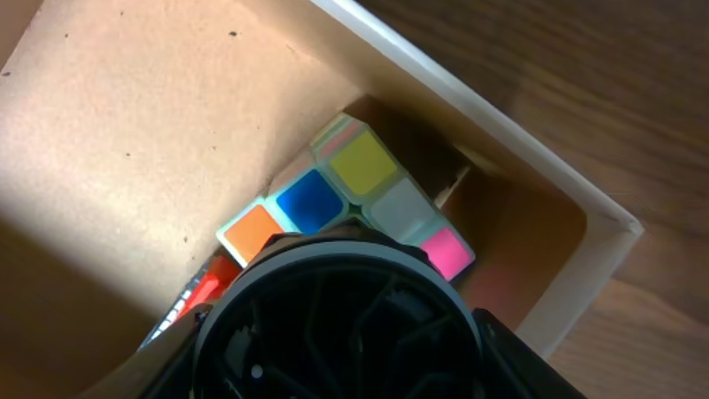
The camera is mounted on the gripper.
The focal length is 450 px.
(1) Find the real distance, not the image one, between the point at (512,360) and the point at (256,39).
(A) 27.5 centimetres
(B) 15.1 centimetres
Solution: (B)
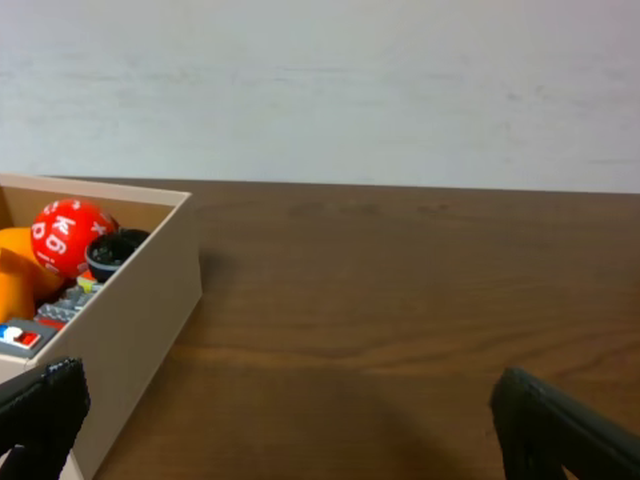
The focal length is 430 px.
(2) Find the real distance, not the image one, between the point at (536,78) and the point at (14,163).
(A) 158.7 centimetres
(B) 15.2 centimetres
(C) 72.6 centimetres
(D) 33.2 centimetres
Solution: (C)
